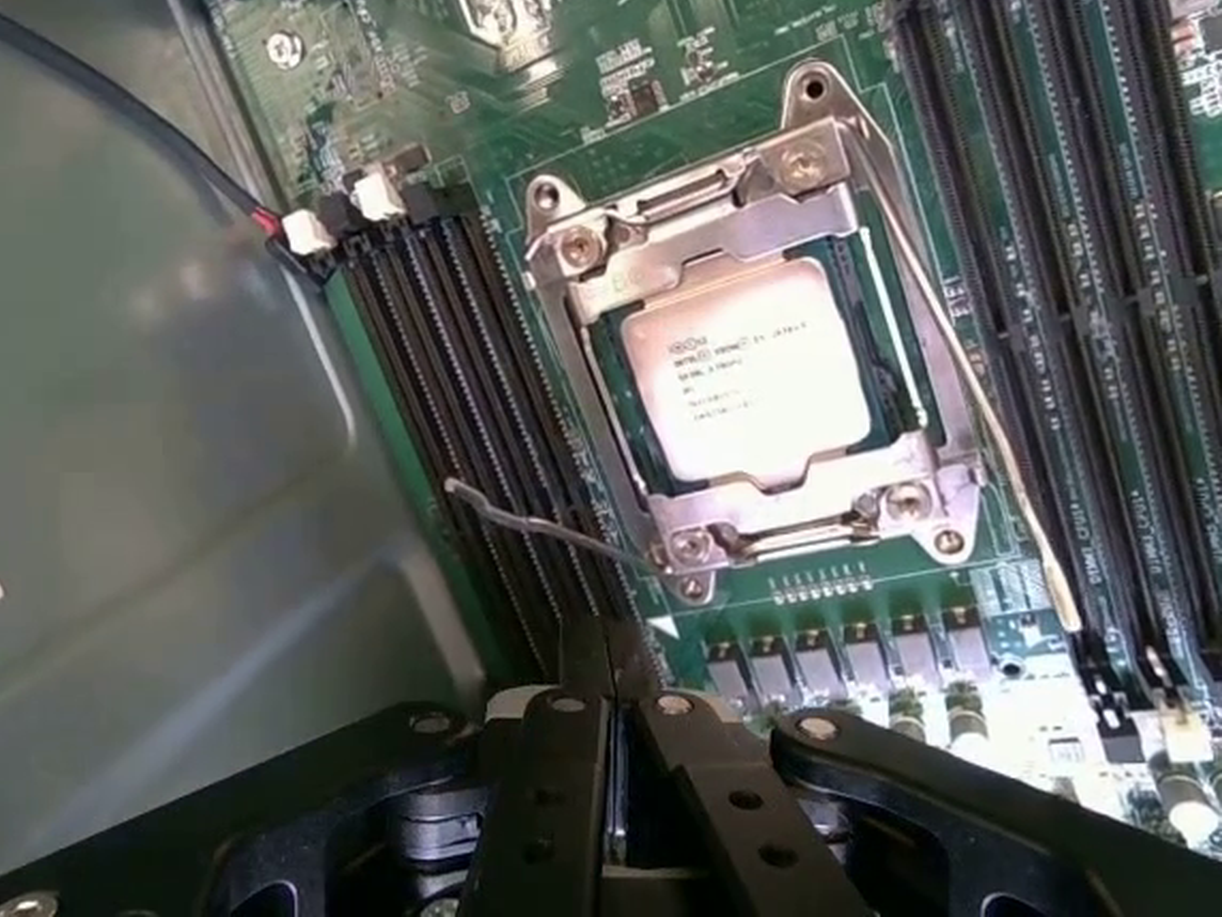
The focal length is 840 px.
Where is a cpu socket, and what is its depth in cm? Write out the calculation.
Location: (763, 377)
Edges: (586, 429), (922, 298)
Span in the image = sqrt((922 - 586)^2 + (429 - 298)^2) = 361 px
Physical span: about 7.5 cm
Depth = focal length * physical span / span in the image = 840 * 7.5 / 361 = 17.5 cm
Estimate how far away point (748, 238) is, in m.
0.163
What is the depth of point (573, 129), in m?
0.175
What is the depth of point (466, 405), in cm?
20.2
